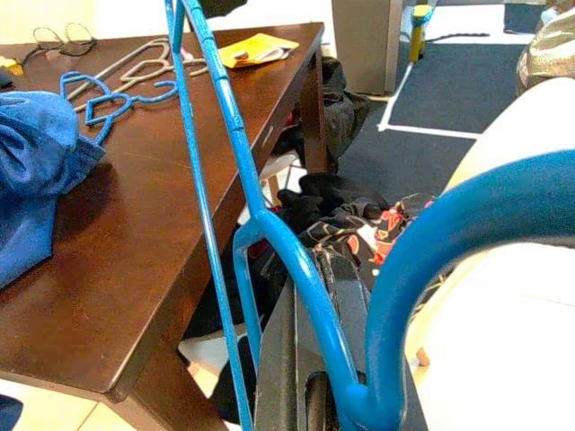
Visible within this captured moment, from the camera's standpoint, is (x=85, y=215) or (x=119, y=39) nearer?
(x=85, y=215)

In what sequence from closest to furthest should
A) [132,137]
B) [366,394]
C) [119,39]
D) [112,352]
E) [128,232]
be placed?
[366,394] → [112,352] → [128,232] → [132,137] → [119,39]

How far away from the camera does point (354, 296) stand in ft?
0.254

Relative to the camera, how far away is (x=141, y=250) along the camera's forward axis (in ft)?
0.947

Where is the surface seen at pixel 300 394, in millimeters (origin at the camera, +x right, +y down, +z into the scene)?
(3, 31, 62)

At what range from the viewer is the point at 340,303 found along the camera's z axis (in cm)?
7.5

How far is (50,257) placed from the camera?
0.974 feet

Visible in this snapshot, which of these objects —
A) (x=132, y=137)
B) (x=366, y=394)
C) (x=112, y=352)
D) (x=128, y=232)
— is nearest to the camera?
(x=366, y=394)

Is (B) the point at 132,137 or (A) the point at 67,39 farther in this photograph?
(A) the point at 67,39

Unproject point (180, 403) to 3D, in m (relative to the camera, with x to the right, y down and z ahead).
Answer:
(-0.083, 0.153, 0.288)

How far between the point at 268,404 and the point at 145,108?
0.512m

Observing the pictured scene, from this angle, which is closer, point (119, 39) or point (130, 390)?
point (130, 390)

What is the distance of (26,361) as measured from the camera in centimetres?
22.5

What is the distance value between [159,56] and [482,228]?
2.509 feet

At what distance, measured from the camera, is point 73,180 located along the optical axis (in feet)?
1.206

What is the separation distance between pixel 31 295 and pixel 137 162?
0.173 m

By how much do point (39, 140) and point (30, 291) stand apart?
0.130 metres

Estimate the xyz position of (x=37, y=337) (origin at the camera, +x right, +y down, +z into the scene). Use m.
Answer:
(-0.161, 0.083, 0.238)

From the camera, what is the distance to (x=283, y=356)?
0.224ft

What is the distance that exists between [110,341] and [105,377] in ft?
0.077

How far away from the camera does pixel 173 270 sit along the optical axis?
10.54 inches

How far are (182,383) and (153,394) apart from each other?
3.9cm

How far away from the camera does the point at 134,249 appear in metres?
0.291
